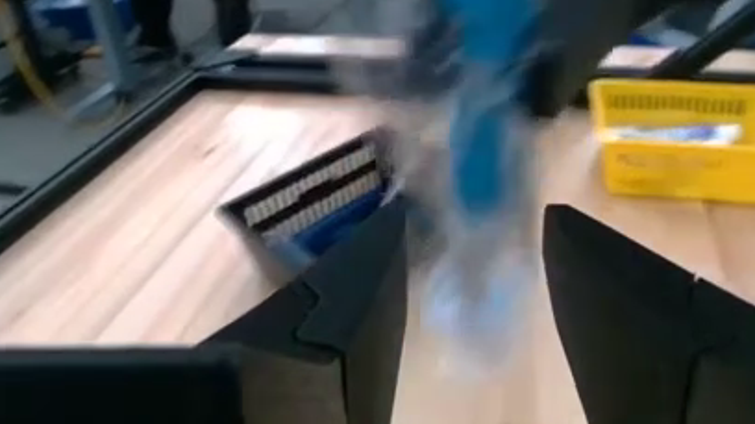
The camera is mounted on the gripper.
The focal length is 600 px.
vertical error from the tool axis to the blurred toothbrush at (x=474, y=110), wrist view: Up by 3.1 cm.
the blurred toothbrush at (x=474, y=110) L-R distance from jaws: Left by 0.4 cm.
